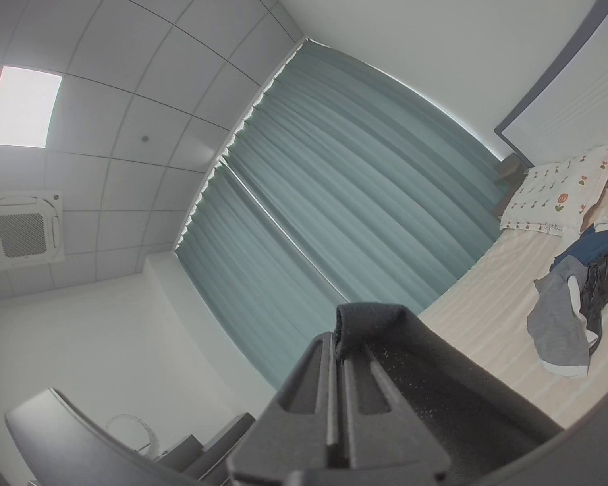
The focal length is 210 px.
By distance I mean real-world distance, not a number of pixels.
**Question:** Measure the straight-line distance from the spot at pixel (178, 90) to the spot at pixel (417, 121).
**Answer:** Roughly 6.8 feet

**Question:** What distance is the spot at pixel (464, 164) from the camera at?
**Answer:** Roughly 4.0 feet

**Question:** From the camera, how far is the spot at pixel (267, 248)?
**Answer:** Roughly 6.9 feet

**Question:** Depth of the spot at pixel (225, 144) from the viewer?
**Answer:** Roughly 7.3 feet

**Question:** does the camera sit more than 2 feet from the spot at pixel (178, 90)
Reply YES or NO.
**Answer:** YES

**Question:** What's the depth to the spot at pixel (417, 121)?
**Answer:** Roughly 4.3 feet

**Question:** I need to know if the spot at pixel (507, 316) is closer than 1 foot to the camera. Reply YES or NO.
**Answer:** NO

